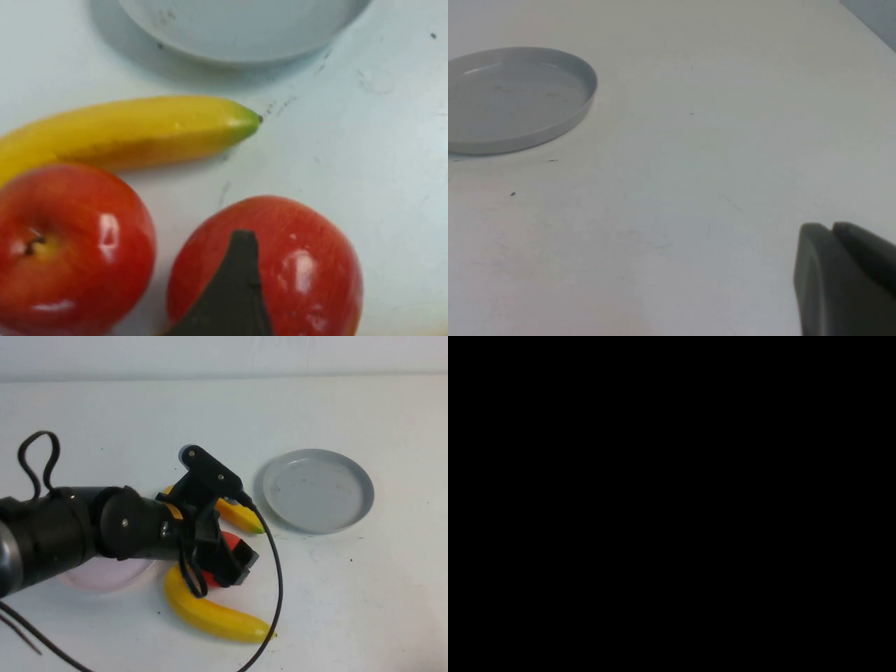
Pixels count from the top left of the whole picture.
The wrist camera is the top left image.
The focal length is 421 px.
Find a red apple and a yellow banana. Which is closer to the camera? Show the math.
Red apple: pixel (280, 269), depth ~ 14.6 cm
Yellow banana: pixel (134, 134), depth ~ 22.1 cm
Comparison: 14.6 < 22.1
Closer to the camera: red apple
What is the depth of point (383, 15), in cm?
28.7
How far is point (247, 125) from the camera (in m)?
0.23
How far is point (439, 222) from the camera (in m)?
0.23
